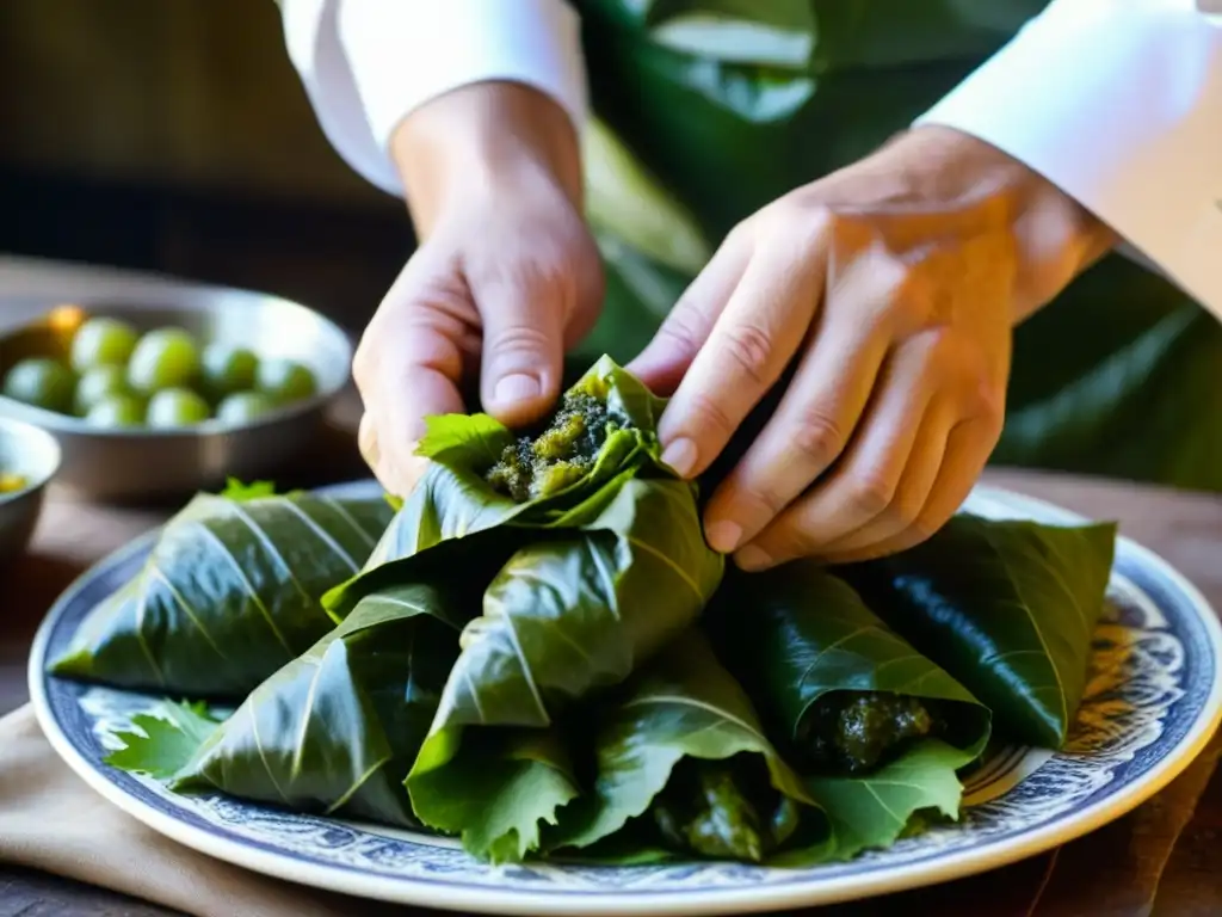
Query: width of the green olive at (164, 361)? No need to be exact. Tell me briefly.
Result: It measures about 0.02 metres.
